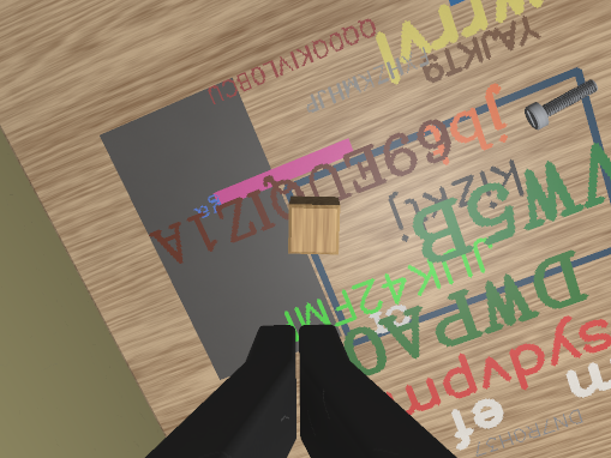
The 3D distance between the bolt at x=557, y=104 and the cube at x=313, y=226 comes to 12 cm.
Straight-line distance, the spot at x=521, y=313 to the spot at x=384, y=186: 9 cm.
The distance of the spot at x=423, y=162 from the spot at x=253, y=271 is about 9 cm.
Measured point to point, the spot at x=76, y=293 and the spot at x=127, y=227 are 39 cm apart.
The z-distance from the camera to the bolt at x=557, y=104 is 22 cm.
